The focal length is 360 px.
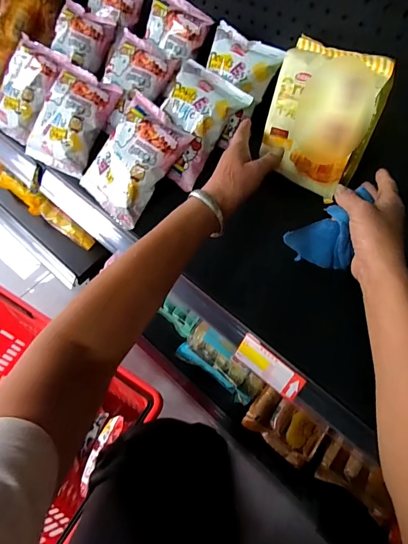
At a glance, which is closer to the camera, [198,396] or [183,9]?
[183,9]

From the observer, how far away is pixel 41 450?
0.784ft

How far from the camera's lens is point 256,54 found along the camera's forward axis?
56.6cm

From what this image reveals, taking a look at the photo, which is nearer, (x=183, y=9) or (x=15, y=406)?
(x=15, y=406)

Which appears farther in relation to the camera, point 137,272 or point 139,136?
point 139,136

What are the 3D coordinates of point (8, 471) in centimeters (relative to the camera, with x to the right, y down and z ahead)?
(-11.8, 12.1, 22.3)

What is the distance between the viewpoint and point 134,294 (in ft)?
1.221

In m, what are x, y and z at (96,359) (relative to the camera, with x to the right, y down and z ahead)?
(-0.097, 0.080, 0.332)

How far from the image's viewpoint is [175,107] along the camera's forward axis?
57.2 cm

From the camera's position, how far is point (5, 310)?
80.3cm

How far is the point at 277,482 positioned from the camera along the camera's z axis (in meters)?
0.730

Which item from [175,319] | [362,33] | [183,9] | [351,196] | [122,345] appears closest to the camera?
[122,345]

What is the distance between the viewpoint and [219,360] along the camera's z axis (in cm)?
73.9

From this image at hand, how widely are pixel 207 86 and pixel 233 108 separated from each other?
0.187 feet

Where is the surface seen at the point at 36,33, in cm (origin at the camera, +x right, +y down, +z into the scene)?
(-34.6, -49.3, 77.1)

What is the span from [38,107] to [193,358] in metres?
0.555

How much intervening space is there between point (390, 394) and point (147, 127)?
463 millimetres

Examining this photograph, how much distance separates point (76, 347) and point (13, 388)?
55 mm

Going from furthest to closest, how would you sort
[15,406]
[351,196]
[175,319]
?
1. [175,319]
2. [351,196]
3. [15,406]

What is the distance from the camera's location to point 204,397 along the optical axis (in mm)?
830

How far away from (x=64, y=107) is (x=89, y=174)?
0.379 feet

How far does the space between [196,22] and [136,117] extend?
0.665 ft

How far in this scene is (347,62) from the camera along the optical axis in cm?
46.8
